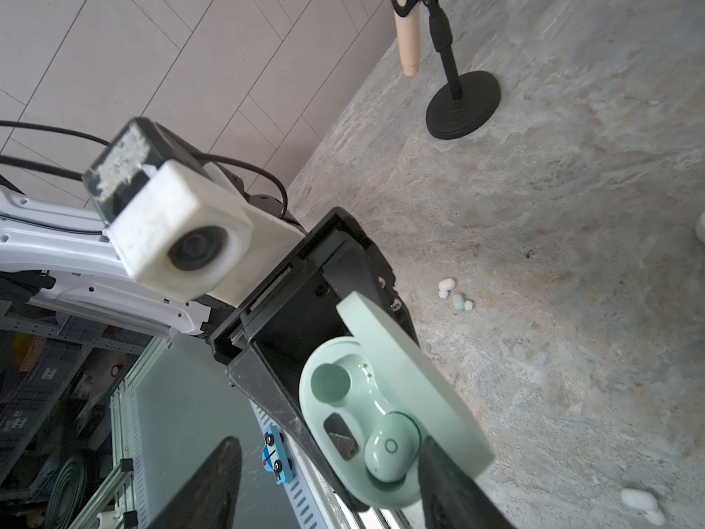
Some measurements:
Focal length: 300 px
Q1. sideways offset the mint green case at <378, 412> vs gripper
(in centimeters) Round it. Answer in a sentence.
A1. The left-right offset of the mint green case at <378, 412> with respect to the end effector is 2 cm right.

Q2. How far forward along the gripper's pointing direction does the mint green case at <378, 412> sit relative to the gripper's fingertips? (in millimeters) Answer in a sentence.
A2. Moving straight along its axis, the tool tip reaches the level of the mint green case at <378, 412> after 15 mm.

